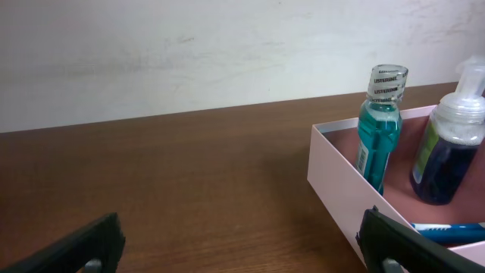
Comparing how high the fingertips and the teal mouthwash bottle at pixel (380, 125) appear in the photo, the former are lower.
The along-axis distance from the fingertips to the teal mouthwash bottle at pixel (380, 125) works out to 0.151 m.
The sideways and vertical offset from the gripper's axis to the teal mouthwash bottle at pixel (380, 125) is 0.135 m right and 0.023 m down.
